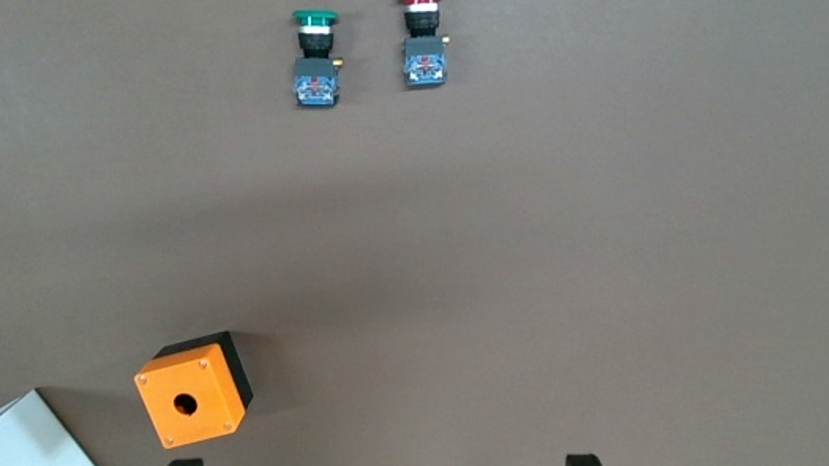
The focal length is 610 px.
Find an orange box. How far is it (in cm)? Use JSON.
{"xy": [193, 387], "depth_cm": 55.1}
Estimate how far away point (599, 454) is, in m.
0.644
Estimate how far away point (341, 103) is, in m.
0.550
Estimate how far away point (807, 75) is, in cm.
54.4
